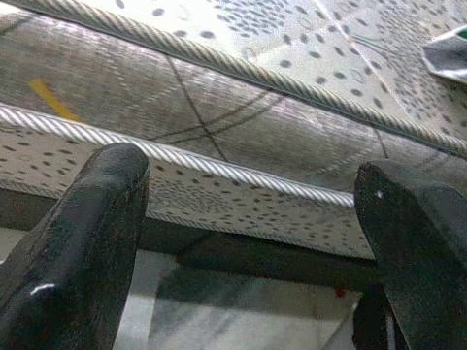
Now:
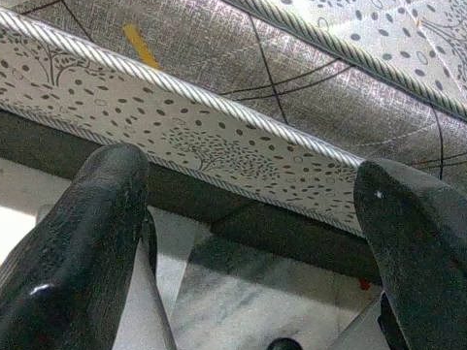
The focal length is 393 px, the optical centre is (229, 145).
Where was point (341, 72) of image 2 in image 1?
[274, 103]
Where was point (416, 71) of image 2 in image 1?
[352, 91]
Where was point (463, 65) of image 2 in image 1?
[400, 78]
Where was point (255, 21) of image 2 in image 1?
[174, 61]
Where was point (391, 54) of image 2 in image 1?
[325, 77]
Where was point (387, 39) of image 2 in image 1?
[320, 61]
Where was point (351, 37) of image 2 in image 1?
[281, 64]
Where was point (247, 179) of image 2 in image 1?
[199, 214]
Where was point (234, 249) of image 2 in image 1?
[204, 276]
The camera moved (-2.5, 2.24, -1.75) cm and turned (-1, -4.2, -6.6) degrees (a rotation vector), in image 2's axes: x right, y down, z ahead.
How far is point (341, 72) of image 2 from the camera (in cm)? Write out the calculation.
Same point in image 1: (274, 103)
Lens distortion: small
Corrected for the turn = (274, 103) rotated by (1, 4.2, 6.6) degrees = (309, 103)
Disparity in x = 309 - 341 = -32 px
Pixels from centre = 309 - 229 = 80 px
Depth = (focal length * move right - pixels from centre * move ahead) / disparity = (393 * (-2.5) - 80 * (-1.75)) / (-32) = (-982.5 - (-140)) / (-32) = -842.5 / (-32) = 26.3 cm
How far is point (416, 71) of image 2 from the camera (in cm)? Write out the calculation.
Same point in image 1: (352, 91)
Lens distortion: small
Corrected for the turn = (352, 91) rotated by (1, 4.2, 6.6) degrees = (391, 99)
Disparity in y = 99 - 71 = 28 px
Pixels from centre = 99 - 145 = -46 px
Depth = (focal length * move down - pixels from centre * move ahead) / disparity = (393 * 2.24 - (-46) * (-1.75)) / 28 = (880.32 - 80.5) / 28 = 799.82 / 28 = 28.6 cm
